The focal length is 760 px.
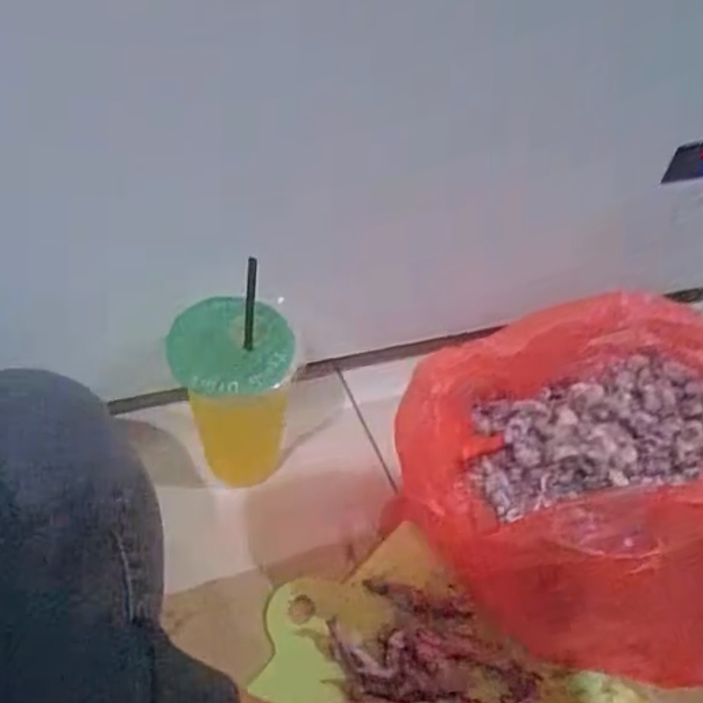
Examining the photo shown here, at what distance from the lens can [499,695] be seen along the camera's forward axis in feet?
1.72

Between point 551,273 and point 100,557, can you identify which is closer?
point 100,557

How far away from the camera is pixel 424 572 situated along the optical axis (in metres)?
0.56

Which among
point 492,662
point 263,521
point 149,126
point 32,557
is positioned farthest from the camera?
point 263,521

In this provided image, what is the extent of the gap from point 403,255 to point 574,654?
1.028ft

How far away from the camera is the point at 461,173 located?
559 millimetres

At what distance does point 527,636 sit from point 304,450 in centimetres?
23.5

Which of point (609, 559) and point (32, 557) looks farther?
point (609, 559)

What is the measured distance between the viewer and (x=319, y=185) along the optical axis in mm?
511

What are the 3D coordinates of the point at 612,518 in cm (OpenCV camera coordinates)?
(14.8, 9.8, 44.7)

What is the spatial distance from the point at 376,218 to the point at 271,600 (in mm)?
289

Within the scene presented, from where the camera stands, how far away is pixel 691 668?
55.0 cm

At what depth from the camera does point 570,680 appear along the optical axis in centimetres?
53.7

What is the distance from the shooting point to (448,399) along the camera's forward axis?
0.48m

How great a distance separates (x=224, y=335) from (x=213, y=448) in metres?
0.20

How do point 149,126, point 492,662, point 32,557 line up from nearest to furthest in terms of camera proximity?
point 32,557, point 149,126, point 492,662

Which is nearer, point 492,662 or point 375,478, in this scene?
point 492,662

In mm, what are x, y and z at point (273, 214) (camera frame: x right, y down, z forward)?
(-54, -89, 522)

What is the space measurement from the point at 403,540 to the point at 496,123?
0.971 ft

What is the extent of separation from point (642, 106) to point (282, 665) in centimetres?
46.9

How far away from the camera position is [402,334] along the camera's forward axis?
68.3 centimetres

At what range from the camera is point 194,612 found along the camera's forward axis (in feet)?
1.78

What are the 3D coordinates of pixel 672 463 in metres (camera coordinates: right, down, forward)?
(0.218, 0.080, 0.544)
